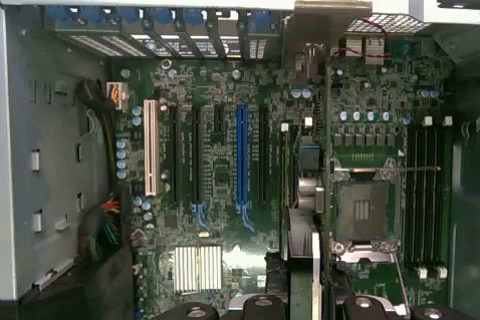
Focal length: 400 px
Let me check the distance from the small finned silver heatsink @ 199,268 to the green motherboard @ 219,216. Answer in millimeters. 53
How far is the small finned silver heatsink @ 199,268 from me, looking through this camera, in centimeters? 37.2
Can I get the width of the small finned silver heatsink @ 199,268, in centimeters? 4.5
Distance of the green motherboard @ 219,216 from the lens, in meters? 0.374
